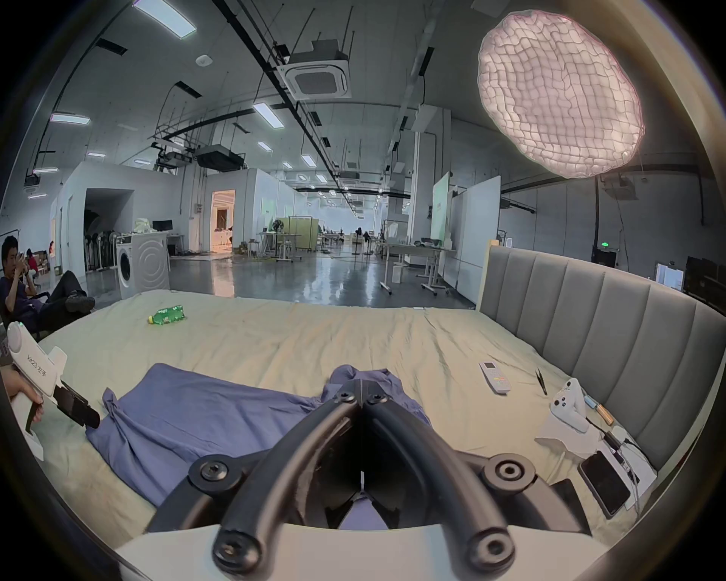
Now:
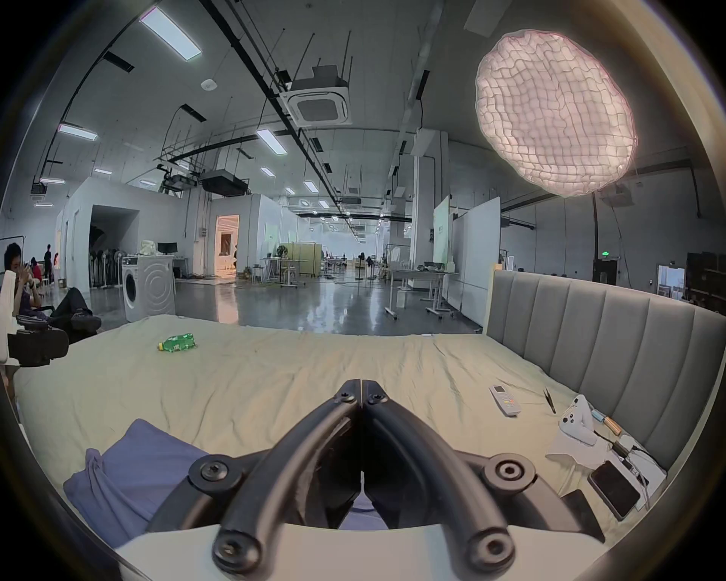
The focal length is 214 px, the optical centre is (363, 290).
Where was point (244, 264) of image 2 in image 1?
[239, 239]
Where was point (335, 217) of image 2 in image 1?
[333, 191]
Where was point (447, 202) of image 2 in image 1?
[447, 179]
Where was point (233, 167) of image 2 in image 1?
[229, 142]
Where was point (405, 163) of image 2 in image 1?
[405, 139]
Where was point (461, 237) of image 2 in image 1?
[459, 215]
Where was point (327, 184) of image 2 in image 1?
[325, 158]
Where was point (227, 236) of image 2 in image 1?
[223, 212]
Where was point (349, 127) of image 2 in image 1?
[349, 101]
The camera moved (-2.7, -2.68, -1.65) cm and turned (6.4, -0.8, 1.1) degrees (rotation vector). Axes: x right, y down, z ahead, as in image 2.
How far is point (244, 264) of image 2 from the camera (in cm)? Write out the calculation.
In image 1: (239, 239)
Lens distortion: too large to triangulate
Depth ≈ 642.9 cm
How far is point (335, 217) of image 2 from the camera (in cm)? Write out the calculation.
In image 1: (333, 191)
Lens distortion: too large to triangulate
Depth ≈ 705.4 cm
